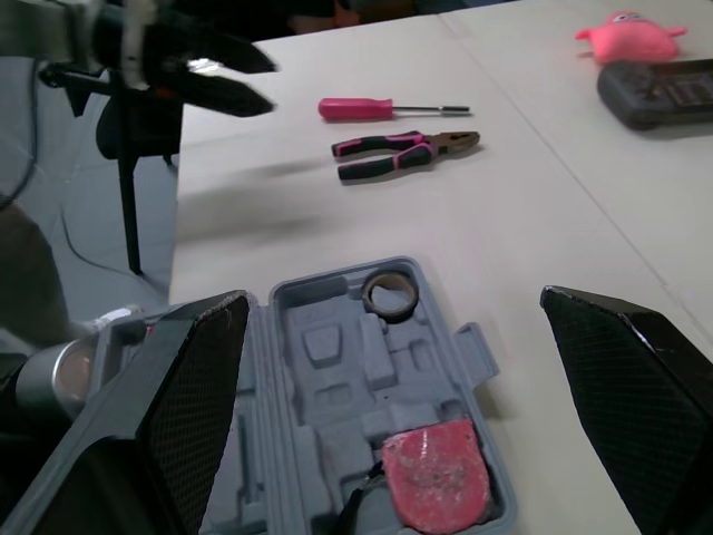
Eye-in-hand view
If you measured from the camera, how much farther would the point at (635, 73) be than the point at (293, 272)? Round it.
Answer:
About 11 cm.
Give the depth of the point at (472, 61) relative to the camera. Round it.
Answer:
Around 59 cm.
When you look at this picture and think about how far things are from the camera, which would you say is nearer, the point at (694, 288) or the point at (684, 434)?
Answer:
The point at (684, 434) sits closer.
What's the depth to the point at (646, 480)? Round it.
Answer:
It's about 7 cm away.
